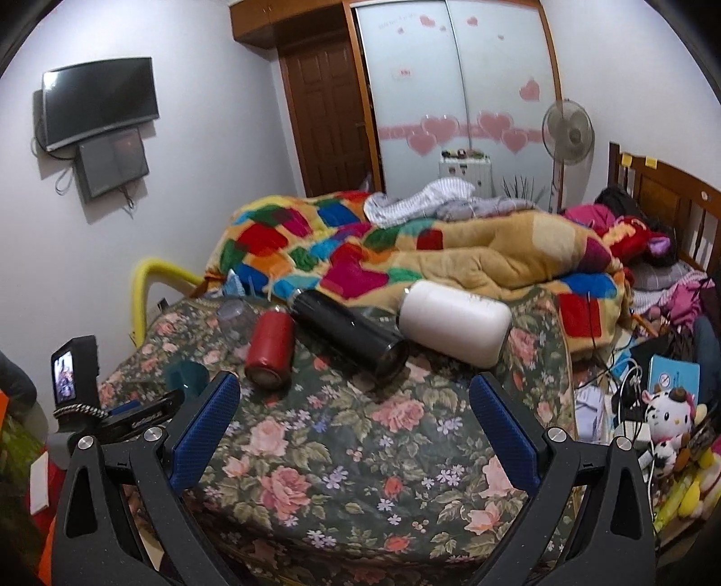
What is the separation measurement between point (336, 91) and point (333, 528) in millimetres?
2981

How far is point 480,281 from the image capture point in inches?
23.71

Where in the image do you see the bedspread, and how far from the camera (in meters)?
[361,450], 0.272 meters

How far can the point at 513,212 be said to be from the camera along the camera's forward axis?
681 mm

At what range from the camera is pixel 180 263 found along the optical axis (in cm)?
142.9

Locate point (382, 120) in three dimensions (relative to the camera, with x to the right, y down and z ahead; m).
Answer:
(0.233, -1.349, 1.799)

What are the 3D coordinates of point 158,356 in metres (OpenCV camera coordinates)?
(-0.426, 0.128, 0.498)

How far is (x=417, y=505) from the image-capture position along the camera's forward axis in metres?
0.210

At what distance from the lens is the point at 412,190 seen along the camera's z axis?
206.6 centimetres

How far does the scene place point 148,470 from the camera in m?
0.049

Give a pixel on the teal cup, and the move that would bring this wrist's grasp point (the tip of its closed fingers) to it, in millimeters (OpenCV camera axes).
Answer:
(187, 376), offset (-225, 70, 193)

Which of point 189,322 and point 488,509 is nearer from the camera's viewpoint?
point 488,509

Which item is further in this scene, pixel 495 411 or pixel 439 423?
pixel 439 423

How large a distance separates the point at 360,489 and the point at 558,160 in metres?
1.893

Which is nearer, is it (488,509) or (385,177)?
(488,509)

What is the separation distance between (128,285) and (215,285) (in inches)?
25.43

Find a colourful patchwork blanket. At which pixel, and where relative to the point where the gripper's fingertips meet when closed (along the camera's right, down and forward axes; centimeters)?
(406,252), offset (15.2, -16.5, 64.4)

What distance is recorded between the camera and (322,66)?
2036 mm

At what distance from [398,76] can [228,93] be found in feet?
4.369

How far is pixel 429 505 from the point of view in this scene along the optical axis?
207mm
